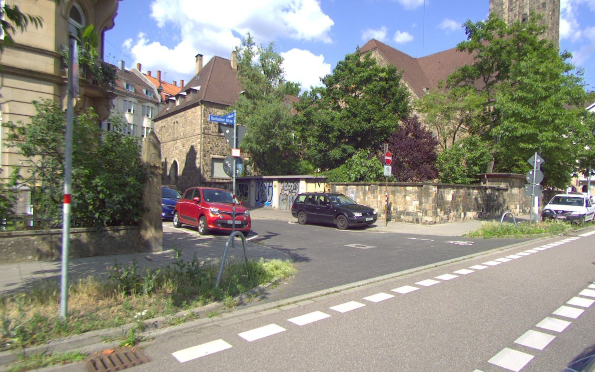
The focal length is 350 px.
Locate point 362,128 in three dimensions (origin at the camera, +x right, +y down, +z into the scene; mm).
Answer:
(4292, -3638, 23397)

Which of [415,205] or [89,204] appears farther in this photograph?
[415,205]

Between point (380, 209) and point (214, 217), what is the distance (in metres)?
9.76

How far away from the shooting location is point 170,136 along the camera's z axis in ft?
131

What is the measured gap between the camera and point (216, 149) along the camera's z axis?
34631mm

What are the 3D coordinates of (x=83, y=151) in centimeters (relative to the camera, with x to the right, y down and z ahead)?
(-435, -67, 712)

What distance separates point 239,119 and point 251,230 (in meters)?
20.0

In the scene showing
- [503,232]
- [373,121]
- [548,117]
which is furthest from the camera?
[373,121]

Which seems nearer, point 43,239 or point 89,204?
point 43,239

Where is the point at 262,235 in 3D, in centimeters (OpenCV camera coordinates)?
(-121, 164, 1217)

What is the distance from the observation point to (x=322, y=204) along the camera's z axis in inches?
643

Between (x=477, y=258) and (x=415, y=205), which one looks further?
(x=415, y=205)

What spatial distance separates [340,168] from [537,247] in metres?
11.8

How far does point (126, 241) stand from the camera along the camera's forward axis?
756 centimetres

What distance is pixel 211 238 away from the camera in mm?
10513

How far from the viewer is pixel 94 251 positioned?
7150mm

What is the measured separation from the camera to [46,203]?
7840 mm

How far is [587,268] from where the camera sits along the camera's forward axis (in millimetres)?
7358

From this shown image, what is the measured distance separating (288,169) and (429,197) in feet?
78.6

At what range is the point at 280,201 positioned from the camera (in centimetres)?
2518

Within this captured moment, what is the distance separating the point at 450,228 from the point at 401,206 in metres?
3.03

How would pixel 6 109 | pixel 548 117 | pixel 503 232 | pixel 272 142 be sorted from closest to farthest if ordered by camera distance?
1. pixel 6 109
2. pixel 503 232
3. pixel 548 117
4. pixel 272 142

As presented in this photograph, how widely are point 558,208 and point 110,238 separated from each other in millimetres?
19884
